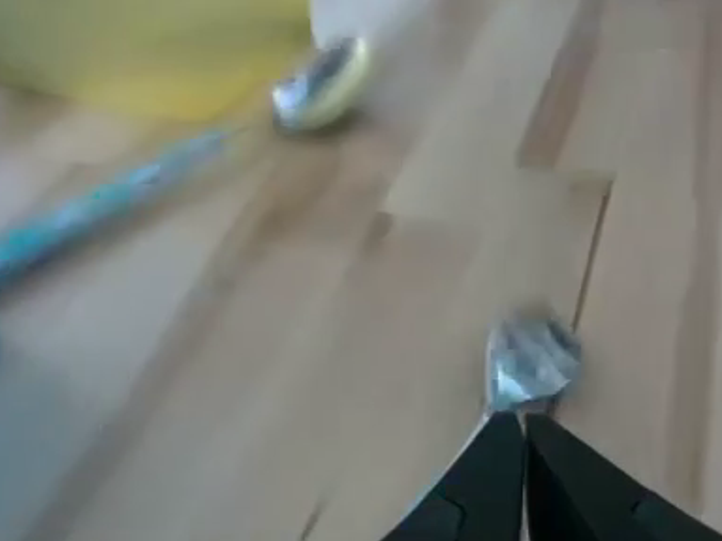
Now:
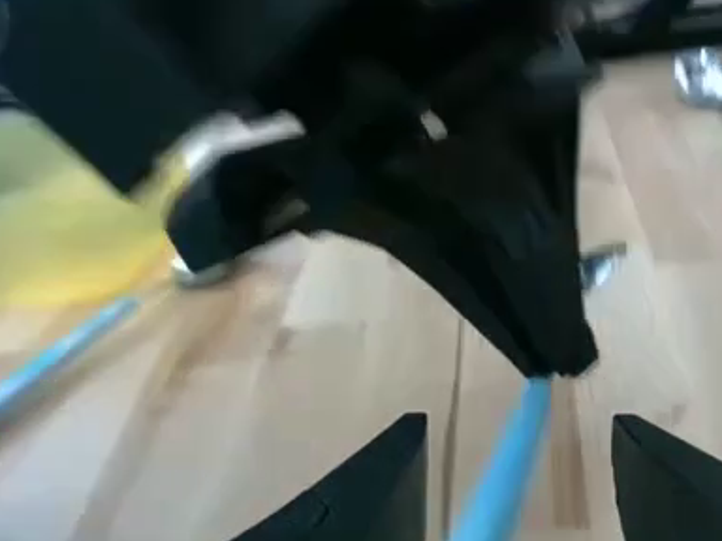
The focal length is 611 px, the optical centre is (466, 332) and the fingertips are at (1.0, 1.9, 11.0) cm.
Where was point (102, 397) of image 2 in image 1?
[172, 246]
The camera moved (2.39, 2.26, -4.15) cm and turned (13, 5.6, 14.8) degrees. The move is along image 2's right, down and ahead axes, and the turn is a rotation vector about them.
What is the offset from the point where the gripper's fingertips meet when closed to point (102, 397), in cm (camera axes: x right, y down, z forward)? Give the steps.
Match in image 1: (172, 246)
Lens distortion: small
With the camera's turn undone = (172, 246) rotated by (-13, -5.6, -14.8) degrees = (97, 474)
Disparity in y = 474 - 397 = 77 px
Pixels from centre = 474 - 332 = 142 px
Depth = (focal length · move down - pixels from centre · move ahead) / disparity = (611 · 2.26 - 142 · (-4.15)) / 77 = (1380.86 - (-589.3)) / 77 = 1970.16 / 77 = 25.6 cm
Right of the camera ≈ -15.4 cm
Down from the camera ≈ 2.7 cm
Offset = (right, down, depth) - fingertips = (-15.4, 2.7, 25.6) - (1.0, 1.9, 11.0) = (-16.4, 0.8, 14.6) cm
Would closing now pinch that exact spot? no
